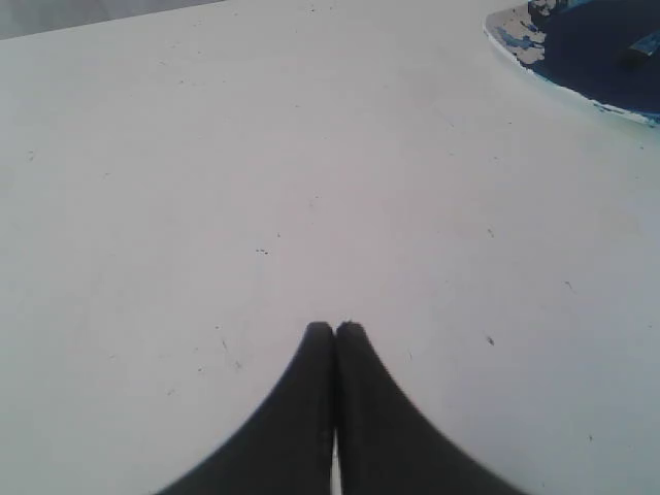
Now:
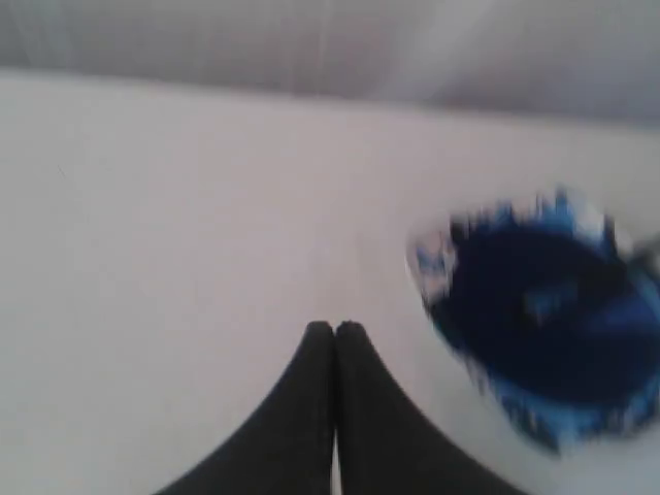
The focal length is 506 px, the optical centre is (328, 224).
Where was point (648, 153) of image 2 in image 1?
out of view
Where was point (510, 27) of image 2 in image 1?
out of view
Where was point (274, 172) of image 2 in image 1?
[355, 28]
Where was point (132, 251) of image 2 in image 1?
[238, 86]
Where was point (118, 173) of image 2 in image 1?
[218, 54]
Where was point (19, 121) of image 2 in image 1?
[135, 45]
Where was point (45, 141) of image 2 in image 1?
[158, 50]
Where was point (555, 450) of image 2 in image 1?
out of view
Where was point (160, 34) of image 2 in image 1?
out of view
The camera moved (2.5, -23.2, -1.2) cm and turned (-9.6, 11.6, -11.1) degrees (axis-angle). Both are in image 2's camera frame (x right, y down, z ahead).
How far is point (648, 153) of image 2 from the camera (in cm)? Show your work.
In image 1: out of view, so can't triangulate
Depth by eye ≈ 59.5 cm
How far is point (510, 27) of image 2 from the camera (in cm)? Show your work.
In image 1: out of view, so can't triangulate
Depth by eye ≈ 57.3 cm
